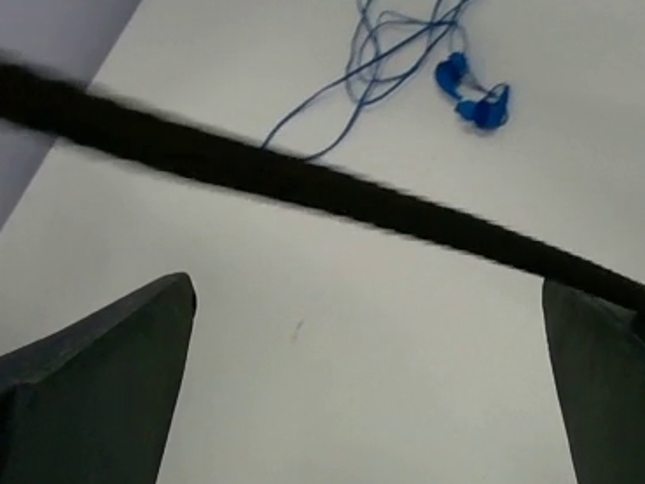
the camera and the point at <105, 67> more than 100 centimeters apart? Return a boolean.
False

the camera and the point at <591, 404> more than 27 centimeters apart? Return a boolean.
False

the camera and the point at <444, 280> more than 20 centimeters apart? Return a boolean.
True

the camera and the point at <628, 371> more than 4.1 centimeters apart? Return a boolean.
True

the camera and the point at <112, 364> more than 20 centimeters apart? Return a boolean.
False

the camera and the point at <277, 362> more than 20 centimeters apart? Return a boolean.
True

